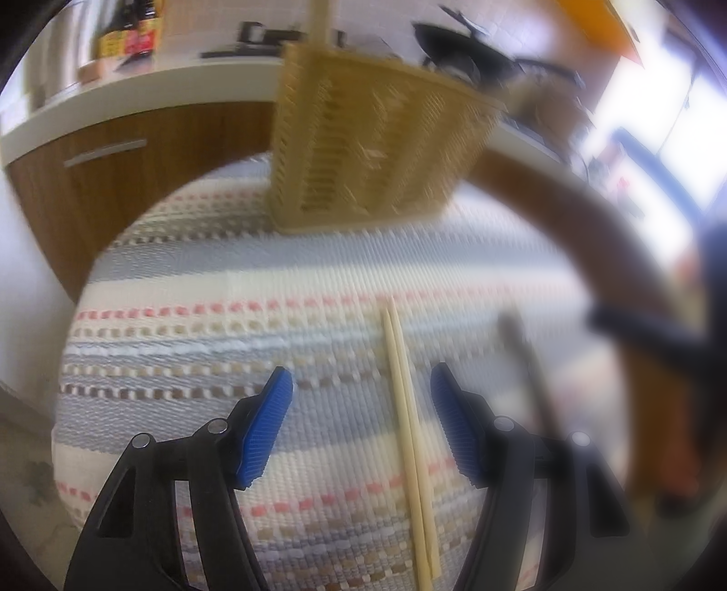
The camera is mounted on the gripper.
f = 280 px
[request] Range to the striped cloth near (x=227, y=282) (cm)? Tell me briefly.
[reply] About 18.0 cm from the camera.
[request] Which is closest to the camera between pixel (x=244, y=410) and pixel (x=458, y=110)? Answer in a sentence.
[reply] Pixel (x=244, y=410) is closest.
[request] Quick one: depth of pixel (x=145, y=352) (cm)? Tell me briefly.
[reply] 13.4 cm, roughly.
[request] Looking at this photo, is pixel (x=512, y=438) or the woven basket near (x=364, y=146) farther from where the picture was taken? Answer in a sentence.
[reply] The woven basket near (x=364, y=146) is the farther one.
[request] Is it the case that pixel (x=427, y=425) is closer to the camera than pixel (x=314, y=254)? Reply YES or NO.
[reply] YES
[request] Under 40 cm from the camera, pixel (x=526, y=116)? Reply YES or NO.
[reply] NO
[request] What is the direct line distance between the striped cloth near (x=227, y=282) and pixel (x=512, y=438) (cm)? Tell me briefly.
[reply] roughly 18.7 cm
